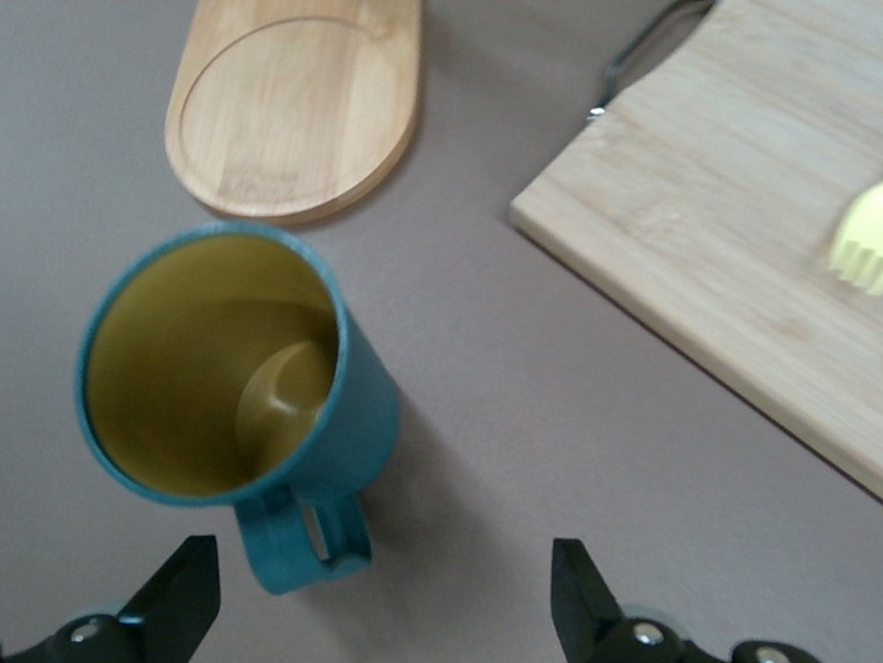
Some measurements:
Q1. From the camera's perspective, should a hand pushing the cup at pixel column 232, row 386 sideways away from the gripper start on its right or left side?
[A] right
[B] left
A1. [A]

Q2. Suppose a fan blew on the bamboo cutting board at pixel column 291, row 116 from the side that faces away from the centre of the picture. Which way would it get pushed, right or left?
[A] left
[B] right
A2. [B]

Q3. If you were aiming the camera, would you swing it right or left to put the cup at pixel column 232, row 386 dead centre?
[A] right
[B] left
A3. [B]

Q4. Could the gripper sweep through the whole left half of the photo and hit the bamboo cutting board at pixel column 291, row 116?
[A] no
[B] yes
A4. [B]

